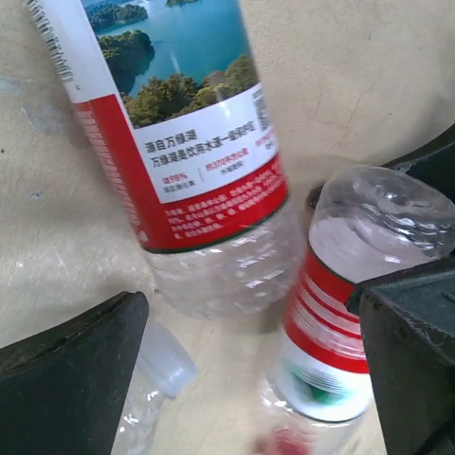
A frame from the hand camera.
Q1. sideways move needed to align with the bottle at column 154, row 63?
A1. 2.5 cm to the left

Q2. how far forward must the claw go to be level with the bottle at column 154, row 63
A2. 2.9 cm

